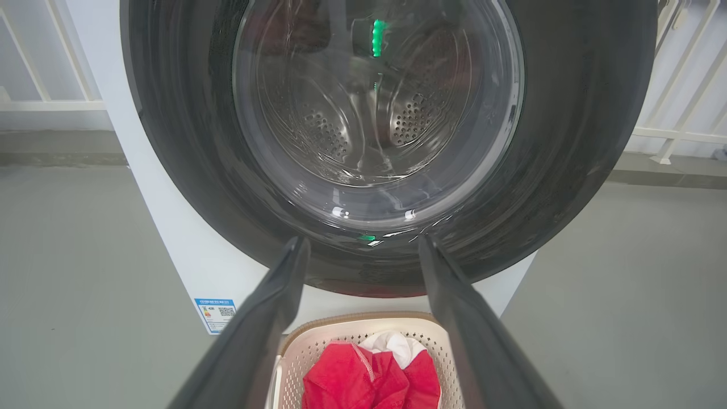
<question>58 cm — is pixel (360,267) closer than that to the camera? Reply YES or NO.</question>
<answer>YES</answer>
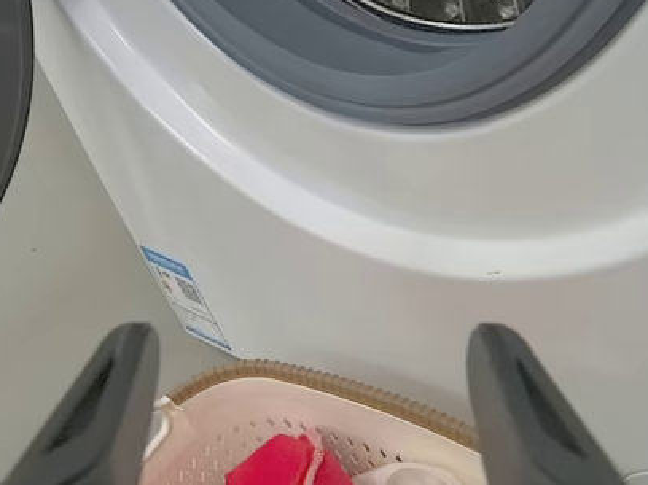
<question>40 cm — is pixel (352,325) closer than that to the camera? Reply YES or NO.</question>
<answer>NO</answer>
